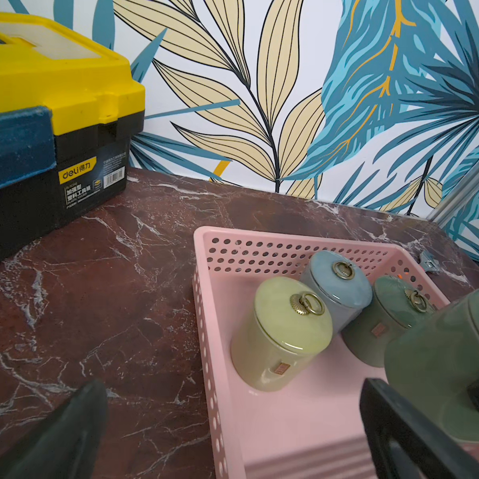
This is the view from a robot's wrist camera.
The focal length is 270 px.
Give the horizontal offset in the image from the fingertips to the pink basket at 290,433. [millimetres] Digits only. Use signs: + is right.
57
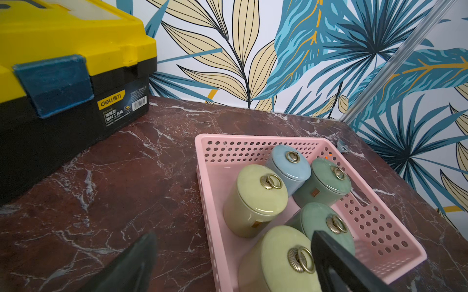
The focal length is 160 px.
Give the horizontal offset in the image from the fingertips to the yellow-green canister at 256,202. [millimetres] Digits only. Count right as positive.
30
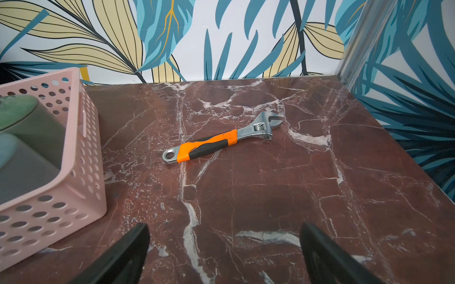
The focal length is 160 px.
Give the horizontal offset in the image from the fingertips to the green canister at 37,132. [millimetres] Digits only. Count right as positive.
-238
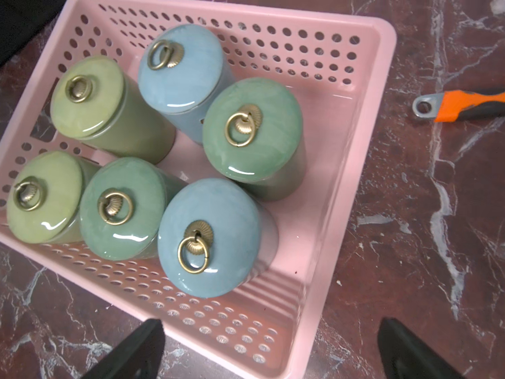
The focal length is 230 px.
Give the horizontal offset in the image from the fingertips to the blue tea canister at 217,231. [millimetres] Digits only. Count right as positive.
-36
